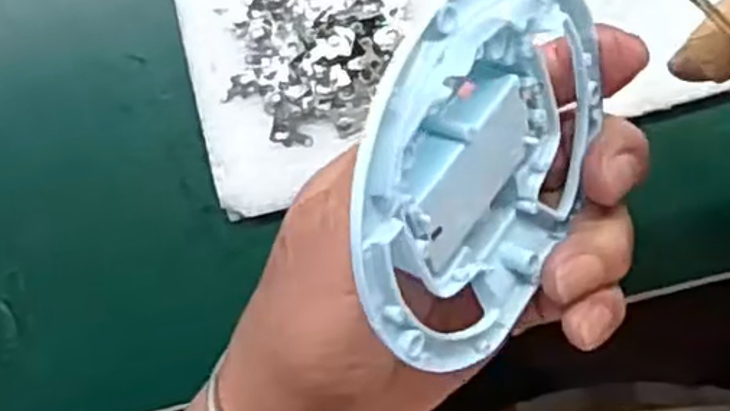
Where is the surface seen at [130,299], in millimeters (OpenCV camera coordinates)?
(-88, 35, 347)

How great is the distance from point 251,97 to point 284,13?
33 mm

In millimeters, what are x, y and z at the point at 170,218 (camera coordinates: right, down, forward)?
(-73, 5, 347)

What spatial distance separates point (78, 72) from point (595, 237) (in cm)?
21.5

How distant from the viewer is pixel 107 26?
0.358 metres

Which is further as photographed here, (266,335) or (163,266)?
(163,266)

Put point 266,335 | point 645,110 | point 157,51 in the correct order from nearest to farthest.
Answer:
1. point 266,335
2. point 645,110
3. point 157,51

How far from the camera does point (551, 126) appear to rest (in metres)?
0.254

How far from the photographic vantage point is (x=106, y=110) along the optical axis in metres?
0.356

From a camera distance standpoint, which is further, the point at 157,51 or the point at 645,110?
the point at 157,51

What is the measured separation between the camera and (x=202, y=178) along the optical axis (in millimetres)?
348

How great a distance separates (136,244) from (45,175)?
1.91 inches

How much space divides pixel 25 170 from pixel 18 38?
0.053 metres

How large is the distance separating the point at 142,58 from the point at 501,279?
17.5 cm

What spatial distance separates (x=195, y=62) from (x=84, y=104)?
0.051 meters

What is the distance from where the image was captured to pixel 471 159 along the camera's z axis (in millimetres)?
232

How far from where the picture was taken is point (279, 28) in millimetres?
333

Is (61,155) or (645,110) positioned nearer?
(645,110)

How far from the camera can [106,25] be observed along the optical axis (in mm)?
358

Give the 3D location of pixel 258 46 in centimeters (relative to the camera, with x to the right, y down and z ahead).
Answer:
(-3.9, -5.8, 33.5)

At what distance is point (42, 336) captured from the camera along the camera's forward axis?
36.2 cm

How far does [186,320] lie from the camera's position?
0.340 meters

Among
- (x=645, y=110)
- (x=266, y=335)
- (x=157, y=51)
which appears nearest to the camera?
(x=266, y=335)
